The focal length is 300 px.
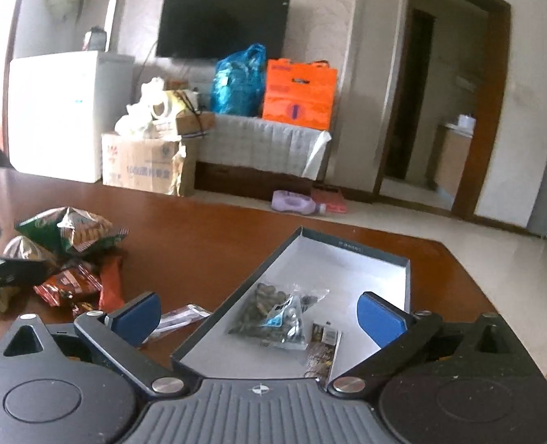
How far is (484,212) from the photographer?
2.324m

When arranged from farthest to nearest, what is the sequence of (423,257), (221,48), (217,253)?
(221,48)
(423,257)
(217,253)

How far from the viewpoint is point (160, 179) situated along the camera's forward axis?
1522 millimetres

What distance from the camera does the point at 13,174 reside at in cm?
57.1

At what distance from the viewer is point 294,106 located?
5.610 feet

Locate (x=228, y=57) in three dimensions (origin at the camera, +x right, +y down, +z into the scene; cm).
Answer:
(-28.3, -105.8, 176.5)

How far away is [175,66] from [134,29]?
507 mm

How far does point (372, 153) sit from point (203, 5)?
1655mm

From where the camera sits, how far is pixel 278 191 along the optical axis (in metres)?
1.878

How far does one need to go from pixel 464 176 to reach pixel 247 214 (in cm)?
260.9

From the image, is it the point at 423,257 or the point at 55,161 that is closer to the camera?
the point at 423,257

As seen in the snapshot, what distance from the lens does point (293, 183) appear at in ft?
6.184

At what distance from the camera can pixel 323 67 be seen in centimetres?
155.0

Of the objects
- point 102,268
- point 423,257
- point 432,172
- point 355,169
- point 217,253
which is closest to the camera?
point 102,268

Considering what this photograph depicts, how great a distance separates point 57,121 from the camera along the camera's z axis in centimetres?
155.6

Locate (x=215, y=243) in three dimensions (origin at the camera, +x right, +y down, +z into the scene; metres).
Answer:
(-0.085, 0.032, 0.445)

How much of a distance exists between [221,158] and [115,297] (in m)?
1.640

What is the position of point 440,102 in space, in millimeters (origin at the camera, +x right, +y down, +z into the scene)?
(2016, -1420, 3096)

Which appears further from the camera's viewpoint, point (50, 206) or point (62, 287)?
point (50, 206)

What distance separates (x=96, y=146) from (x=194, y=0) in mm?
1245

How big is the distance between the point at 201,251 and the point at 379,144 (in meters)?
2.024

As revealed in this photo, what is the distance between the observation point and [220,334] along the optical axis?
252 millimetres

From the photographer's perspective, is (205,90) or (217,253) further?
(205,90)
